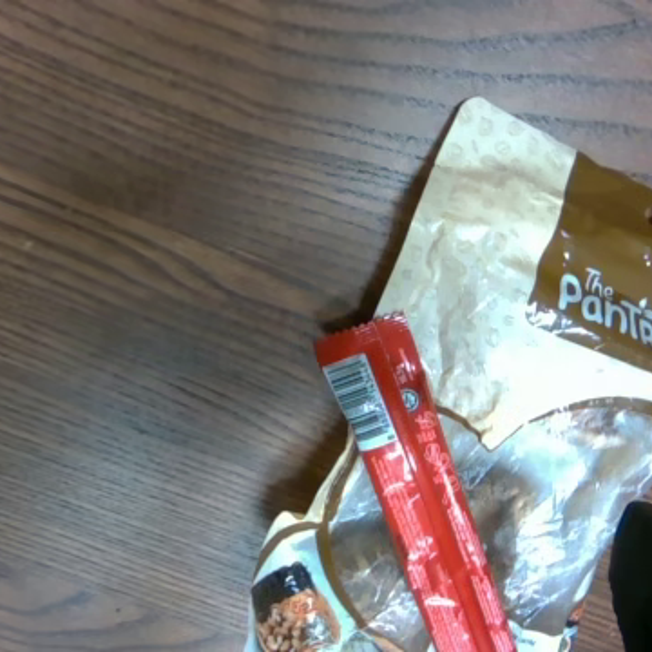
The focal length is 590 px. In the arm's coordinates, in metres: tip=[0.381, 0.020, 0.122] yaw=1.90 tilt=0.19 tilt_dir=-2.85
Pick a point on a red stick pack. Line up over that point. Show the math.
Red stick pack: pixel (370, 361)
Where the gripper would land: (286, 329)
Gap right in the image ≈ 0.028 m
Gap up in the image ≈ -0.007 m
Image right, in the arm's axes = (cos(yaw), sin(yaw)) = (cos(1.90), sin(1.90)) = (-0.323, 0.946)
Image up, in the arm's axes = (-sin(yaw), cos(yaw)) = (-0.946, -0.323)
Move = gap right × image right + gap up × image up = 0.028 × (-0.323, 0.946) + (-0.007) × (-0.946, -0.323) = (-0.002, 0.029) m
Target = tip + move = (0.381, 0.020) + (-0.002, 0.029) = (0.379, 0.049) m
Distance to move = √((-0.002)² + 0.029²) = 0.029 m
Lined up before the move (within 0.02 m)? 0.029 ≥ 0.02, so no
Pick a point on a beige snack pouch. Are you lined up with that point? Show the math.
Beige snack pouch: pixel (611, 316)
Where the gripper would land: (286, 329)
Gap right in the image ≈ 0.106 m
Gap up in the image ≈ 0.011 m
Image right, in the arm's axes = (cos(yaw), sin(yaw)) = (cos(1.90), sin(1.90)) = (-0.323, 0.946)
Image up, in the arm's axes = (-sin(yaw), cos(yaw)) = (-0.946, -0.323)
Move = gap right × image right + gap up × image up = 0.106 × (-0.323, 0.946) + 0.011 × (-0.946, -0.323) = (-0.045, 0.097) m
Target = tip + move = (0.381, 0.020) + (-0.045, 0.097) = (0.336, 0.117) m
Distance to move = √((-0.045)² + 0.097²) = 0.107 m
Lined up (within 0.02 m)? 0.107 ≥ 0.02, so no
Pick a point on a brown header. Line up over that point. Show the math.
Brown header: pixel (636, 268)
Where the gripper would land: (286, 329)
Gap right in the image ≈ 0.116 m
Gap up in the image ≈ 0.026 m
Image right, in the arm's axes = (cos(yaw), sin(yaw)) = (cos(1.90), sin(1.90)) = (-0.323, 0.946)
Image up, in the arm's axes = (-sin(yaw), cos(yaw)) = (-0.946, -0.323)
Move = gap right × image right + gap up × image up = 0.116 × (-0.323, 0.946) + 0.026 × (-0.946, -0.323) = (-0.062, 0.101) m
Target = tip + move = (0.381, 0.020) + (-0.062, 0.101) = (0.319, 0.121) m
Distance to move = √((-0.062)² + 0.101²) = 0.119 m
Lined up before the move (within 0.02 m)? 0.119 ≥ 0.02, so no
